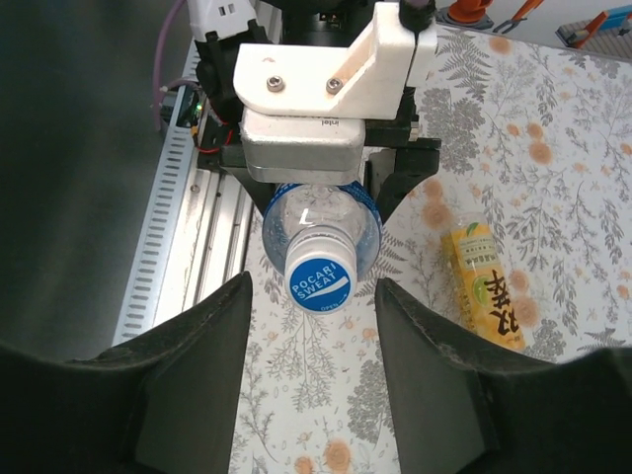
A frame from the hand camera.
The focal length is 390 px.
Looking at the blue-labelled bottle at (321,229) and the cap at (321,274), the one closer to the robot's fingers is the cap.
